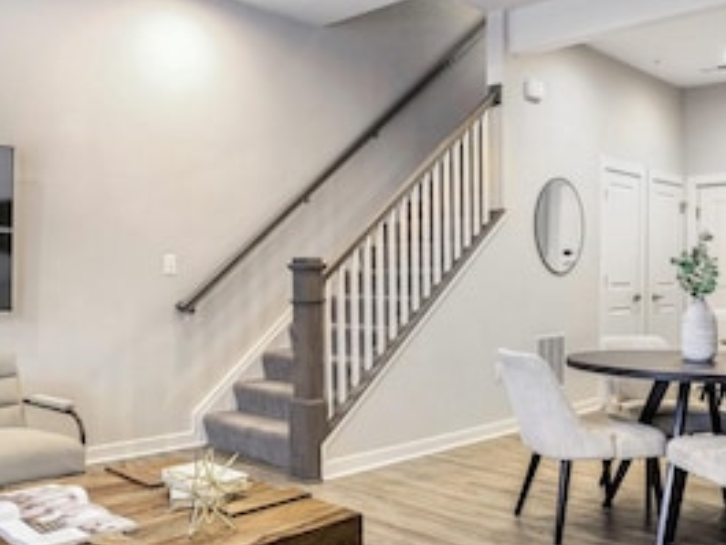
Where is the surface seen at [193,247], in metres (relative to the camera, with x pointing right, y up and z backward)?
(-1.11, 0.15, -5.06)

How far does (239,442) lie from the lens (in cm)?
479

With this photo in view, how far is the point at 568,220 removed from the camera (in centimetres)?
648

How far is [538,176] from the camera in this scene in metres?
6.15

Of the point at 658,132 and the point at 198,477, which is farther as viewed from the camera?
the point at 658,132

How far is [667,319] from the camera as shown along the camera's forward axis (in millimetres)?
7743

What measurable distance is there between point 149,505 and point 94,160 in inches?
109

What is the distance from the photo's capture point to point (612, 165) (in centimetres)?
707

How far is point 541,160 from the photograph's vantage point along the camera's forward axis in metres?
6.19

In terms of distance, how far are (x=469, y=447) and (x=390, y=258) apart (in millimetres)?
1326

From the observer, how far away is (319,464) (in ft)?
14.2

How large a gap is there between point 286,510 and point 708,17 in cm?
506

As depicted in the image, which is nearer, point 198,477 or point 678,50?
point 198,477

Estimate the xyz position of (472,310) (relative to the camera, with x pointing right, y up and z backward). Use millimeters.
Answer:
(711, -262, -5382)

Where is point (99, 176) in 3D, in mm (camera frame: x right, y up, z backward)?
(-1565, 563, -4610)

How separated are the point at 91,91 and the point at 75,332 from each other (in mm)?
1408

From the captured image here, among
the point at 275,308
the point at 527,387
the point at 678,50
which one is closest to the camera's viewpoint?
the point at 527,387

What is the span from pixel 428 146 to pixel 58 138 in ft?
10.8

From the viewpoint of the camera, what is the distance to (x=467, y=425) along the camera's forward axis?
529 centimetres

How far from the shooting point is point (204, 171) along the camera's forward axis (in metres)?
5.11

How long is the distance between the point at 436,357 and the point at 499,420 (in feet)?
2.70

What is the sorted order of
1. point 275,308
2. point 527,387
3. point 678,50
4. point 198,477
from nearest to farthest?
point 198,477 → point 527,387 → point 275,308 → point 678,50

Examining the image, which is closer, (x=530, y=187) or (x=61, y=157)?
(x=61, y=157)
